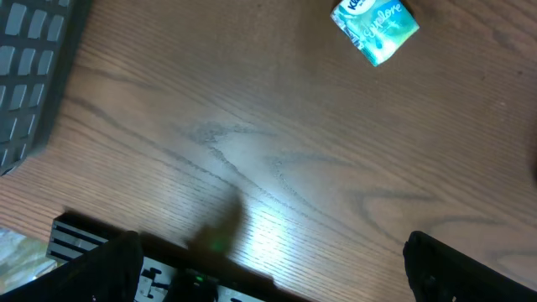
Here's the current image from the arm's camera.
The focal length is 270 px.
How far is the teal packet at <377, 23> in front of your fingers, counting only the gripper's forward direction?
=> Looking down the gripper's axis, the fingertips are behind the teal packet at <377, 23> by 22.7 centimetres.
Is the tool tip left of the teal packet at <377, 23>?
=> Yes
